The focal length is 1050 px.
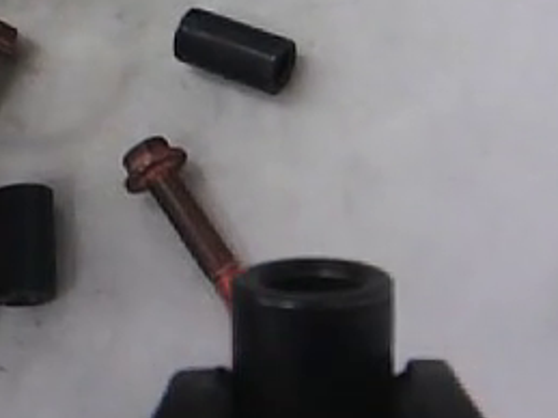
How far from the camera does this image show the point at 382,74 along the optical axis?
1.018 feet

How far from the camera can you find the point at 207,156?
1.040 ft

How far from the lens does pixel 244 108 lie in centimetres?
31.8

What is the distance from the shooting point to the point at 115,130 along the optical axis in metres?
0.33

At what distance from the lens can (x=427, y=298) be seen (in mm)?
293

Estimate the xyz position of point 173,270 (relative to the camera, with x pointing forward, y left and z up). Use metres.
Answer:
(0.312, 0.031, -0.018)

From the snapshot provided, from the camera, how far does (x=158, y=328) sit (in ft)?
1.01

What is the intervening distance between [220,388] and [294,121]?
20.9 centimetres

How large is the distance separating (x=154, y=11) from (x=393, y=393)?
244 millimetres

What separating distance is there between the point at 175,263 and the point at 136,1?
0.09 m

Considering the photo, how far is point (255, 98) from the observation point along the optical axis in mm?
318

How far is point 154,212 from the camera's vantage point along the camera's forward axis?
0.32m

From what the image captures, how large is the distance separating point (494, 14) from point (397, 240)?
0.07 meters

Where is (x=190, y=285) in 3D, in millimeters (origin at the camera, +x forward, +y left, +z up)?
(310, 26, -22)

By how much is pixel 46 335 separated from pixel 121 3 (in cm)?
10.6

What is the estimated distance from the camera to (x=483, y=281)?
0.29 meters

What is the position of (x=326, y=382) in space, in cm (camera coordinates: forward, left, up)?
(10.5, -0.5, -1.7)

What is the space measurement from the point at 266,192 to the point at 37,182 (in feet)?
0.24
